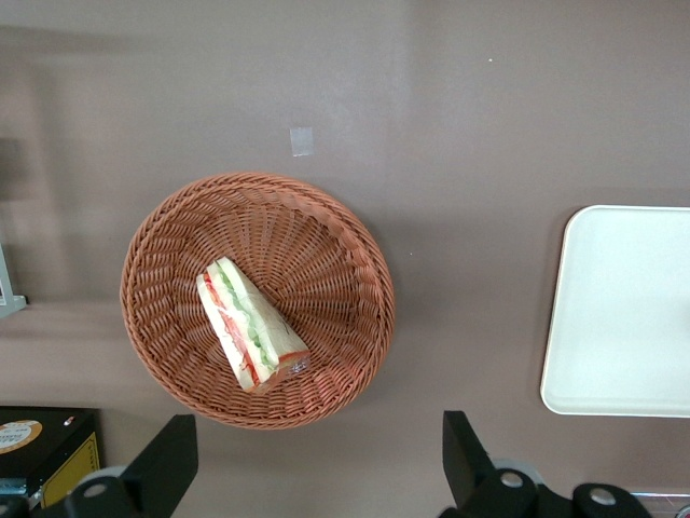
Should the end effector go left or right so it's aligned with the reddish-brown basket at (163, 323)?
left
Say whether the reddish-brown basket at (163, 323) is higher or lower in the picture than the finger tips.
higher
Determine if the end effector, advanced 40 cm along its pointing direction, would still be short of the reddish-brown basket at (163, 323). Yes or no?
no
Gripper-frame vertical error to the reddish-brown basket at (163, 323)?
down by 6.9 cm
